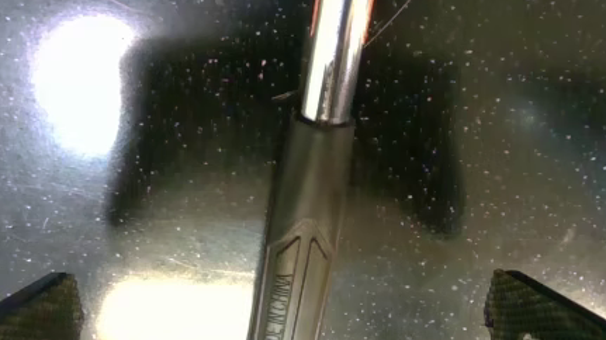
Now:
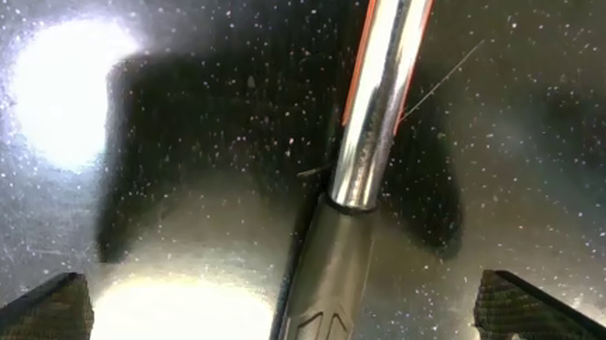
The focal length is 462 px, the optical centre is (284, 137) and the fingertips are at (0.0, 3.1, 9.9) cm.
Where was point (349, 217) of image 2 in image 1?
[321, 132]
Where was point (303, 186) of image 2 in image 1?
[278, 112]
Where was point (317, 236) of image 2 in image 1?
[290, 157]
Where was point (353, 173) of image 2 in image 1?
[322, 84]
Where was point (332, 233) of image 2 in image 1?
[305, 151]
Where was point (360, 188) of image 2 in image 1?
[330, 101]
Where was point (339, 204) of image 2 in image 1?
[311, 119]
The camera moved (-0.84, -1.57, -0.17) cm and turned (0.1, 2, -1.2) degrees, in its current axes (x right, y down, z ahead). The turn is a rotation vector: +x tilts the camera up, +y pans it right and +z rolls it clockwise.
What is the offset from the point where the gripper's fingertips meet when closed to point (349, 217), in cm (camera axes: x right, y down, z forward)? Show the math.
Match in image 1: (321, 132)
Lens distortion: small
With the camera's turn undone = (321, 132) rotated by (-0.1, -2, 1.2) degrees = (305, 133)
Parallax in y = 133 - 217 = -84 px
Pixels from centre = 133 - 137 = -4 px
Depth = (focal length · move down - pixels from centre · move ahead) / parallax = (462 · (-1.57) - (-4) · (-0.17)) / (-84) = (-725.34 - 0.68) / (-84) = -726.02 / (-84) = 8.6 cm
Right of the camera = (x - centre x) · depth / focal length = (349 - 284) · 8.6 / 462 = 1.2 cm
Down from the camera = (y - centre y) · depth / focal length = (217 - 137) · 8.6 / 462 = 1.5 cm
From the fingertips = (right, down, depth) - fingertips = (1.2, 1.5, 8.6) - (0.0, 3.1, 9.9) = (1.2, -1.6, -1.3) cm
Between the fingers? no
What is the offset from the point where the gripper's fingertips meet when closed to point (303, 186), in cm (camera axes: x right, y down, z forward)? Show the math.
Match in image 1: (278, 112)
Lens distortion: small
With the camera's turn undone = (278, 112) rotated by (-0.1, -2, 1.2) degrees = (262, 112)
Parallax in y = 112 - 186 = -74 px
Pixels from centre = 112 - 137 = -25 px
Depth = (focal length · move down - pixels from centre · move ahead) / parallax = (462 · (-1.57) - (-25) · (-0.17)) / (-74) = (-725.34 - 4.25) / (-74) = -729.59 / (-74) = 9.9 cm
Right of the camera = (x - centre x) · depth / focal length = (303 - 284) · 9.9 / 462 = 0.4 cm
Down from the camera = (y - centre y) · depth / focal length = (186 - 137) · 9.9 / 462 = 1.1 cm
From the fingertips = (right, down, depth) - fingertips = (0.4, 1.1, 9.9) - (0.0, 3.1, 9.9) = (0.4, -2.0, 0.0) cm
Between the fingers? no
